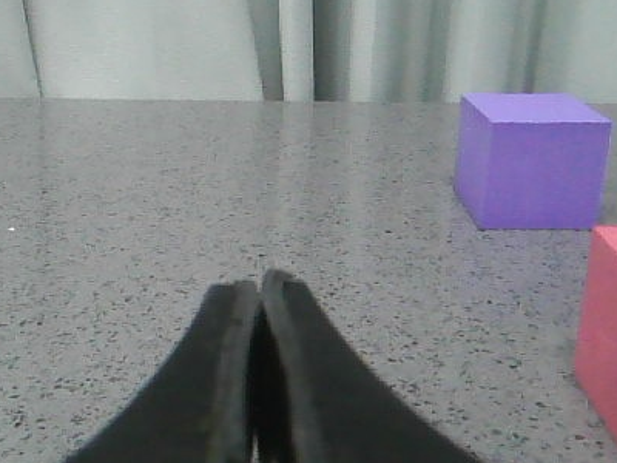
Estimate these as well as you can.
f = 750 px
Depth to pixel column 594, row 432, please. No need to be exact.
26 cm, roughly.
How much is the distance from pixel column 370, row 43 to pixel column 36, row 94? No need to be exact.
Straight line: 30 cm.
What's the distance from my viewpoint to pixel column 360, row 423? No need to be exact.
Around 8 cm.
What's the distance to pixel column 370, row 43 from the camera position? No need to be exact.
That's 64 cm.
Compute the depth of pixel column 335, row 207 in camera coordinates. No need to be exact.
Pixel column 335, row 207 sits about 44 cm away.
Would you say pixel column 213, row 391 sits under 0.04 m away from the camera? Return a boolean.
False
